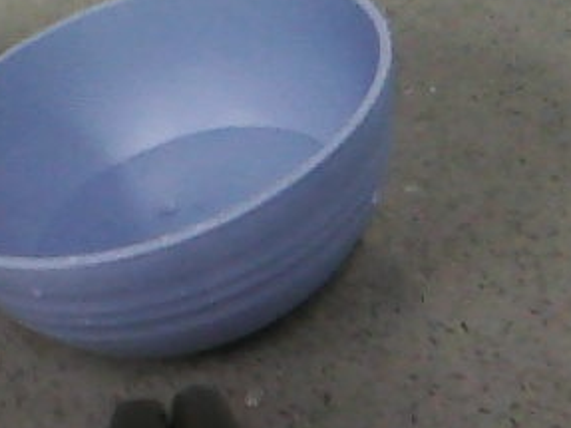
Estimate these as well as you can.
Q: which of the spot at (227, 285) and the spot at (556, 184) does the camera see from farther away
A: spot at (556, 184)
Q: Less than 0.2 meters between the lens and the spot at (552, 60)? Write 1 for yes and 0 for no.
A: 0
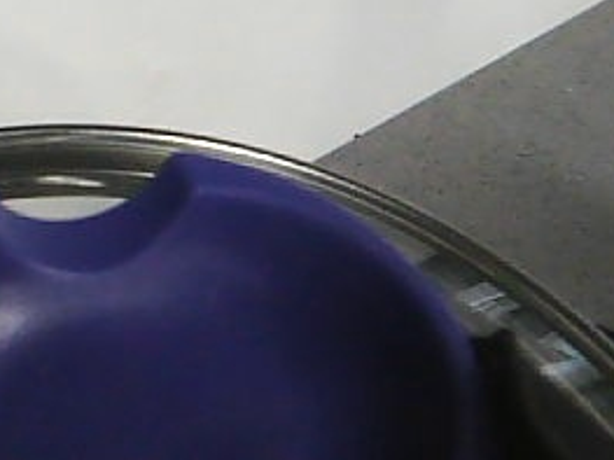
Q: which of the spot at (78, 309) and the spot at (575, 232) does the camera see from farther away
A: spot at (575, 232)
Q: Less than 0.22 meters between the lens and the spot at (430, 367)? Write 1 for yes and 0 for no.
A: 1
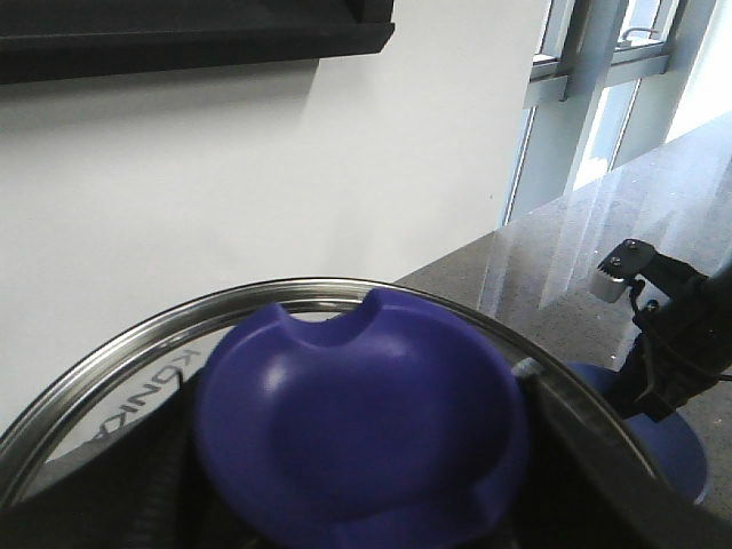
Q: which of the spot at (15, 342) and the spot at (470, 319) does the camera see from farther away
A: spot at (15, 342)
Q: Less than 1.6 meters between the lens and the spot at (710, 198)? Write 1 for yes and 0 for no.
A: 1
